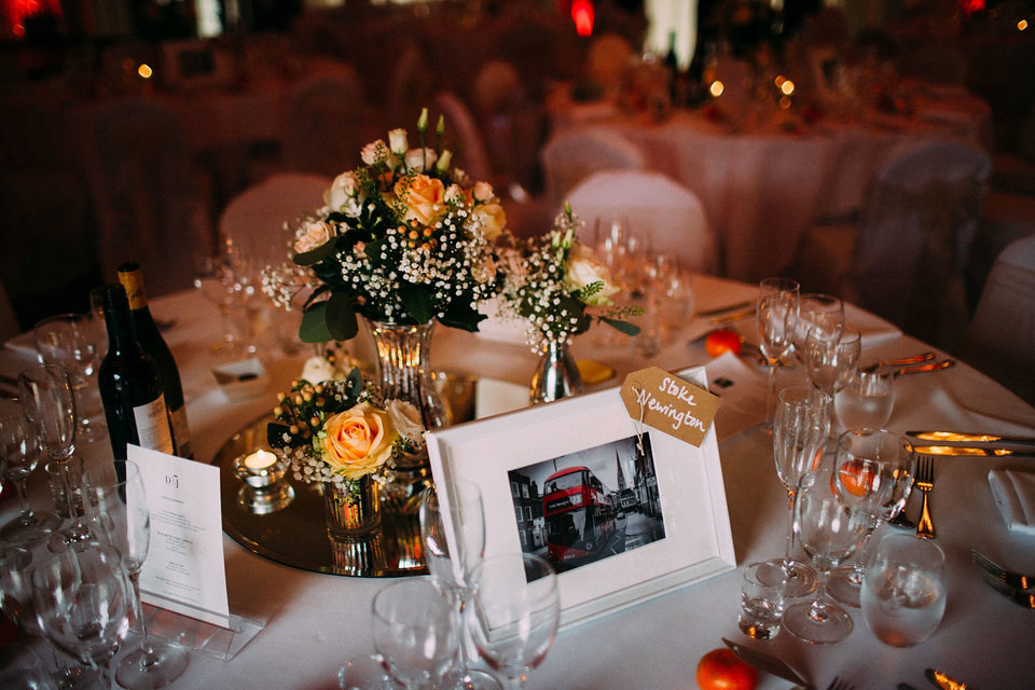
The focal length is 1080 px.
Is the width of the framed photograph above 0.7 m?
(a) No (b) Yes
(a)
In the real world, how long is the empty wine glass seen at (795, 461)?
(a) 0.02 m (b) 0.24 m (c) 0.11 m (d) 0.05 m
(b)
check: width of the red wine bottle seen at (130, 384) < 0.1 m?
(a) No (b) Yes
(b)
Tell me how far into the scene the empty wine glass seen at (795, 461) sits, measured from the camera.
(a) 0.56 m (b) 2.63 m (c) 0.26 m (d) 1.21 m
(d)
